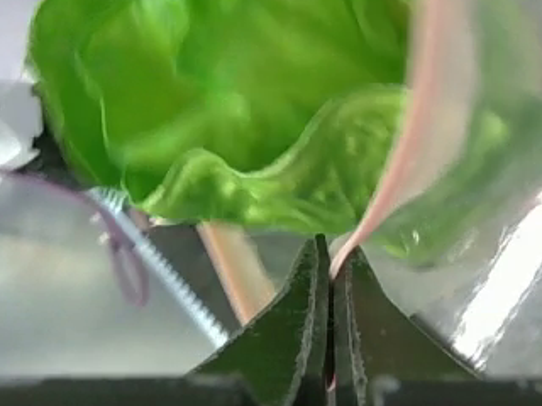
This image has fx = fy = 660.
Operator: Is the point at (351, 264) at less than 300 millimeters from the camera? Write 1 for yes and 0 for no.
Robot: 1
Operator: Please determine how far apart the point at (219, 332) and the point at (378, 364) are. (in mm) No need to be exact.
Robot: 530
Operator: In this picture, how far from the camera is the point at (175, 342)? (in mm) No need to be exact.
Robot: 642
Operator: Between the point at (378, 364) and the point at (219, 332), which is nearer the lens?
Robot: point at (378, 364)
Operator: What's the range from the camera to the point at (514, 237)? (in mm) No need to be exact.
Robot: 425
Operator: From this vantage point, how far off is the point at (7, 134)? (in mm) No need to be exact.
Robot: 533
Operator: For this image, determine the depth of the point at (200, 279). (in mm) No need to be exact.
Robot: 622
